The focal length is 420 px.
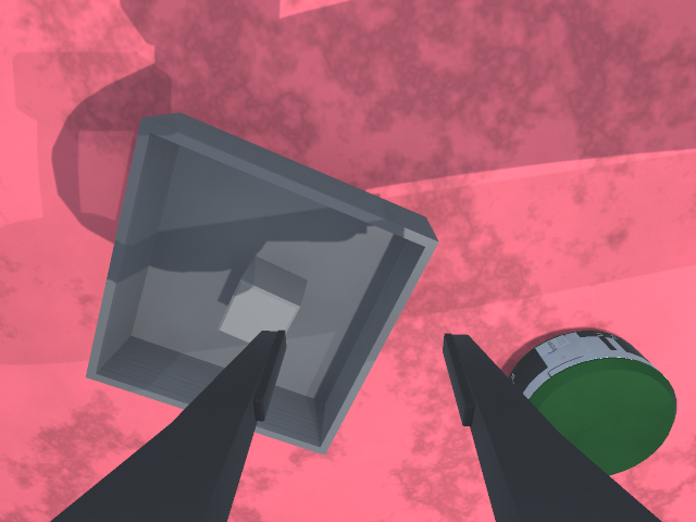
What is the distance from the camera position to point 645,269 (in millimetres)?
227

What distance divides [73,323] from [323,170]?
0.177 m

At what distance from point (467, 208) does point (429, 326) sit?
0.241 feet

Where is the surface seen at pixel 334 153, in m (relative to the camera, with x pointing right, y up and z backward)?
(-0.006, 0.054, -0.209)

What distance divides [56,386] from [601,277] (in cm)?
33.8

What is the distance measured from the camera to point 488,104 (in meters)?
0.198

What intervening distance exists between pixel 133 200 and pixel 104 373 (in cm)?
9.9

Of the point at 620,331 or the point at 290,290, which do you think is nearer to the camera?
the point at 290,290

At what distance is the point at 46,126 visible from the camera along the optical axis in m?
0.208

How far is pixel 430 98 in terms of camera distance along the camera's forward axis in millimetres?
197

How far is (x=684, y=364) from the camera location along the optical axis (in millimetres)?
250

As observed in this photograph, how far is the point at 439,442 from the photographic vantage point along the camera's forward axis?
279 millimetres

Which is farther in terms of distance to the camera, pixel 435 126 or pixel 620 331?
pixel 620 331

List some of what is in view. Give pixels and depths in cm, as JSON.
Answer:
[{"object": "can", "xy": [599, 396], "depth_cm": 21.8}, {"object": "block", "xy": [262, 301], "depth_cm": 20.3}, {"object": "tray", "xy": [207, 252], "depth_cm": 22.8}]

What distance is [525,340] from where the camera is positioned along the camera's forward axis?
9.72 inches

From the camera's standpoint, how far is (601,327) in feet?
0.793

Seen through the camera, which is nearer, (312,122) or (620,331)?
(312,122)

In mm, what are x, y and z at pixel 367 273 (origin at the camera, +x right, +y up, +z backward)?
(11, -7, -230)
